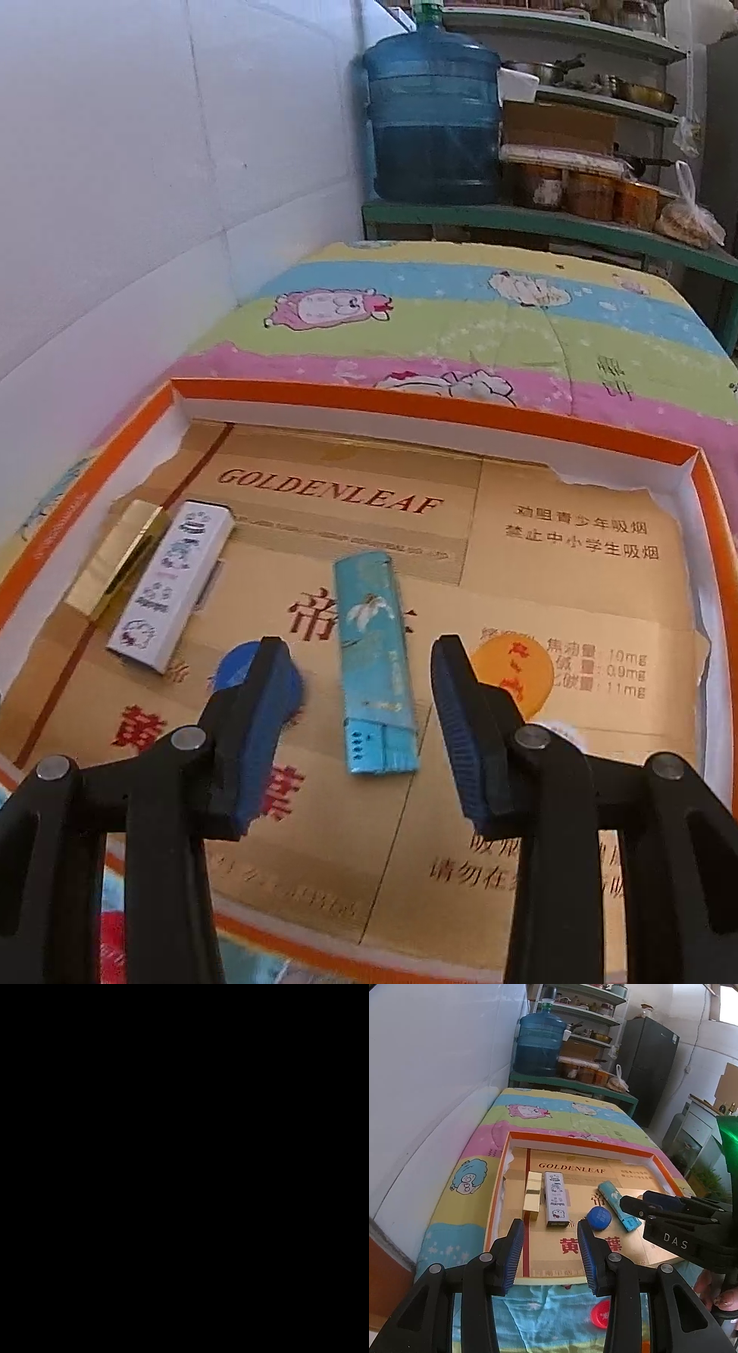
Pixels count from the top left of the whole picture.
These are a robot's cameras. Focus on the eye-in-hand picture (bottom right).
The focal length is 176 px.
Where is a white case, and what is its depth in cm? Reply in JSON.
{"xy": [556, 1199], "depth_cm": 21.2}
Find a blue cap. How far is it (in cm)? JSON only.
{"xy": [599, 1217], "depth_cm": 20.2}
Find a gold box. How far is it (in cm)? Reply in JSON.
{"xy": [532, 1195], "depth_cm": 20.2}
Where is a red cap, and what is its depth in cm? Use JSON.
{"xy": [601, 1314], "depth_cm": 12.1}
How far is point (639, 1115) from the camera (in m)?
1.988
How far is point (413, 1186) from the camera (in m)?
0.137
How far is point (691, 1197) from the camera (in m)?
0.158
